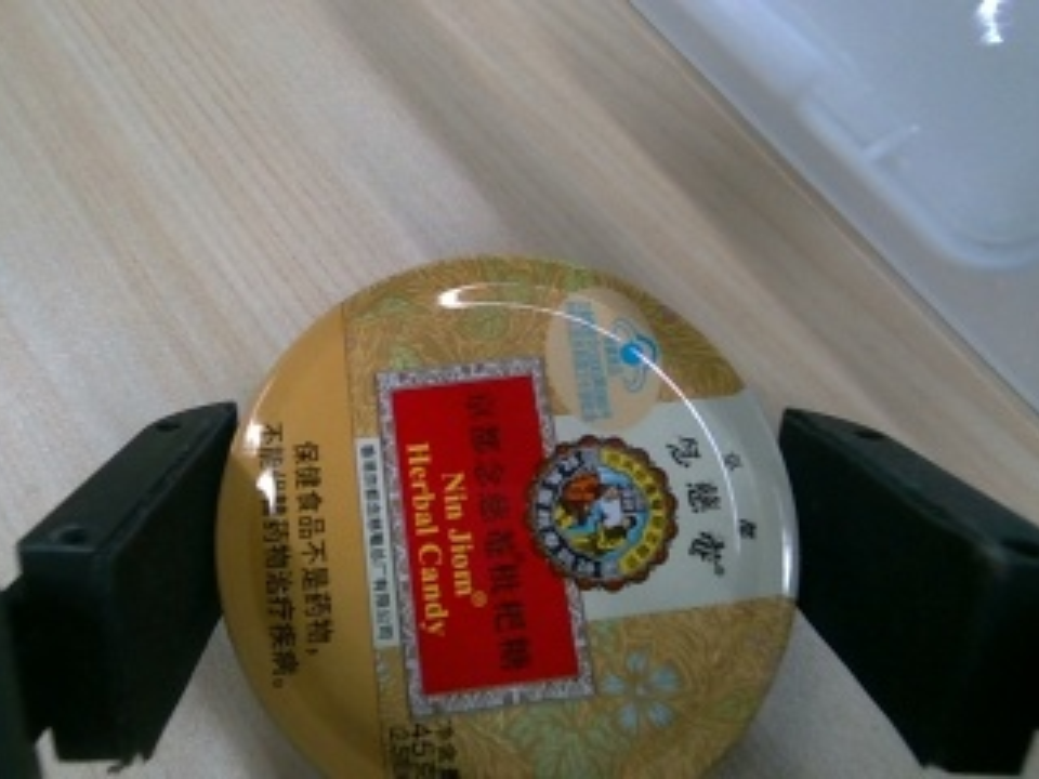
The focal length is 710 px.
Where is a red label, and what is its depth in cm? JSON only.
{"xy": [488, 602], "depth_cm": 8.2}
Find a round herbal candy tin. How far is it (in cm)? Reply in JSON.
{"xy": [508, 543], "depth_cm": 8.4}
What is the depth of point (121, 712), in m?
0.06
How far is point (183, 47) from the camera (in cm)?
13.0
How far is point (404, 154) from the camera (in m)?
0.12
